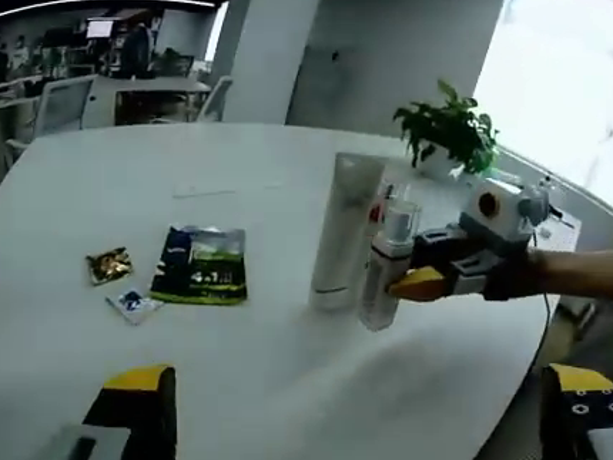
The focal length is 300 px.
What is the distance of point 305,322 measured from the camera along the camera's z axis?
32.6cm

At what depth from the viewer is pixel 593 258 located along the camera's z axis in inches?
9.13

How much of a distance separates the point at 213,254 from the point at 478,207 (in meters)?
0.329

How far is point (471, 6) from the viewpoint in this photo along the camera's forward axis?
74.14 inches

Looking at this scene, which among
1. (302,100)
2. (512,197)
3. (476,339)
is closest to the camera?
(512,197)

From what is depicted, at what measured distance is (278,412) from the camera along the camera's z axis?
22.4 centimetres

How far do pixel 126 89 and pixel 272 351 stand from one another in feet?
7.680

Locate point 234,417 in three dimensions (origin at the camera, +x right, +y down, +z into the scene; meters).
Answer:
(-0.067, 0.154, 0.211)

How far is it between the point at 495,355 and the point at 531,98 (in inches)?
95.30

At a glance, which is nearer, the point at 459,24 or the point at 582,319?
the point at 582,319

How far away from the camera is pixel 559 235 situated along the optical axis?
2.775 feet

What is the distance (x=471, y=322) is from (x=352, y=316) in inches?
6.95

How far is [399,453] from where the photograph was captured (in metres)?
0.197

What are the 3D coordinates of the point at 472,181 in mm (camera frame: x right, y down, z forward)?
(580, -177, 940)

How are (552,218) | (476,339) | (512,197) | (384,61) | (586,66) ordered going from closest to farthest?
(512,197), (476,339), (552,218), (586,66), (384,61)

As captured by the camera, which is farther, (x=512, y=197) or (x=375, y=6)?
(x=375, y=6)

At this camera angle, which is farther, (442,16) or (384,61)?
(384,61)

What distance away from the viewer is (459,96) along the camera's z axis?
2.206 meters

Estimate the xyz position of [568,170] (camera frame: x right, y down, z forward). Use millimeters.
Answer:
(1955, -483, 1619)

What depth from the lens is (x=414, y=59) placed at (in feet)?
8.073

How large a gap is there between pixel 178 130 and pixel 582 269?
1.078 meters

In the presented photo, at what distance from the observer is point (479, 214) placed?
0.902 feet

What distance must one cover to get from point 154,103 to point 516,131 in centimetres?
374.5
